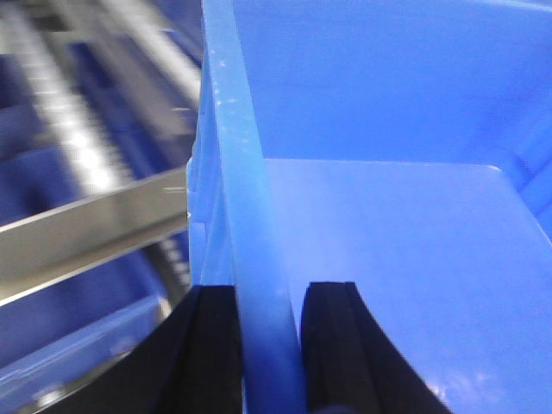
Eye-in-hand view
camera-nearest of the surface at <354, 90> and the surface at <131, 238>: the surface at <354, 90>
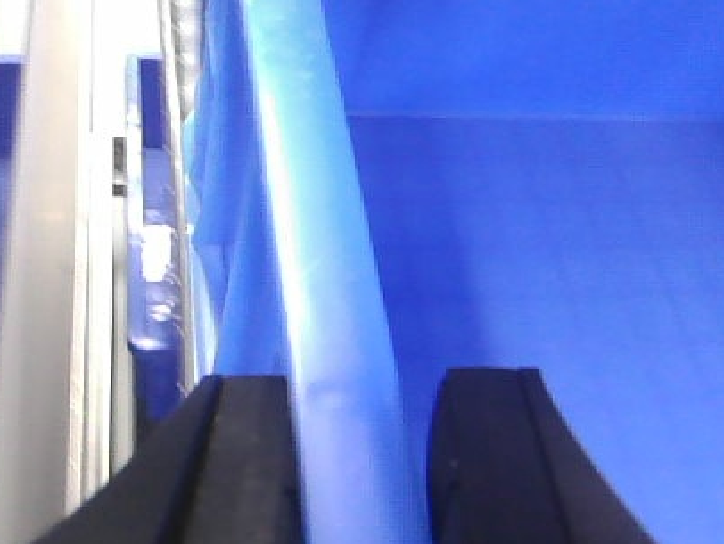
camera-nearest of the blue bin at pixel <607, 232> and the metal rail at pixel <45, 232>: the blue bin
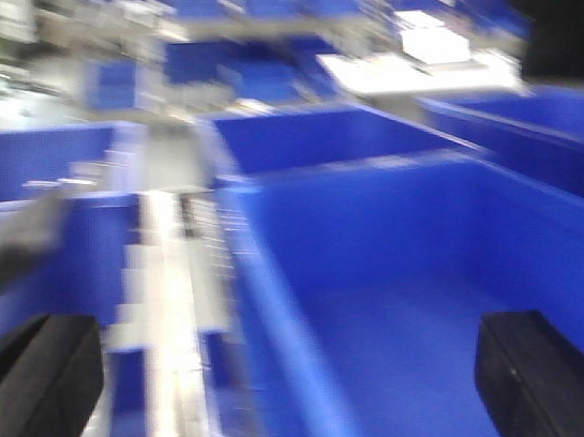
camera-nearest of the surface at <533, 433> and the blue bin at pixel <382, 250>: the surface at <533, 433>
